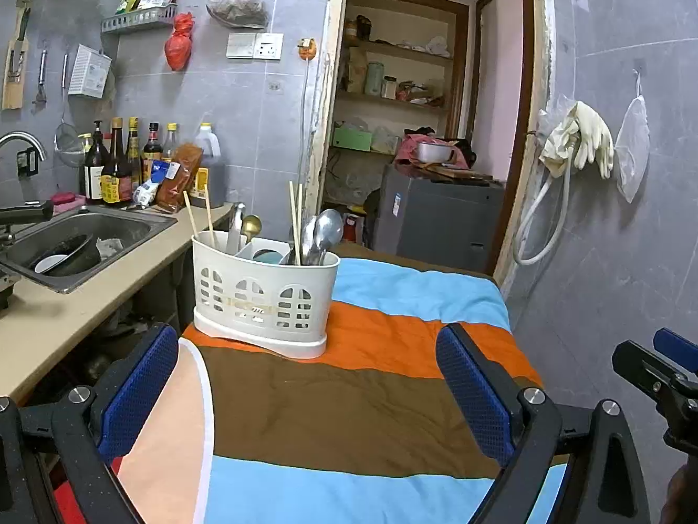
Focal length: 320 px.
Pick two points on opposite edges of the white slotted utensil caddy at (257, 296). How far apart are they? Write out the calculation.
True size ~ 13.8 cm
Endpoints: (250, 343), (267, 239)
Size in the image = sqrt((267 - 250)**2 + (343 - 239)**2) = 105 px
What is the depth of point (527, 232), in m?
0.91
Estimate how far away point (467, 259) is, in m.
1.36
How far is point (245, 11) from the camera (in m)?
0.75
